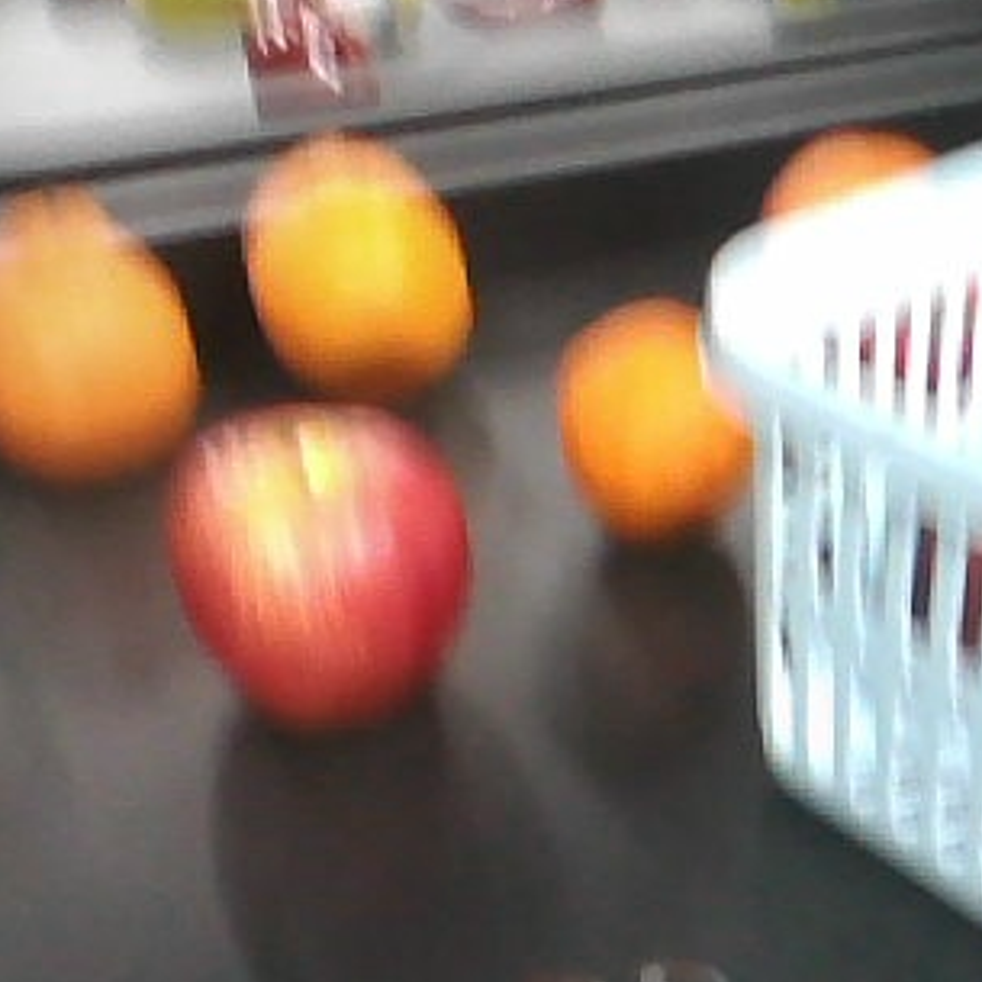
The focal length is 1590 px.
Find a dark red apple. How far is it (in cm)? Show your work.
Position in the image: (320, 516)
Opposite edges: (179, 589), (468, 541)
Apparent size = √((468 - 179)² + (589 - 541)²) = 293 px
Physical size ≈ 9.0 cm
Depth = focal length · physical size / apparent size = 1590 · 9.0 / 293 = 48.8 cm
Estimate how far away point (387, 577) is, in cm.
48.1
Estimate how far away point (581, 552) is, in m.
0.613
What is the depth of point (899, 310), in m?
0.478
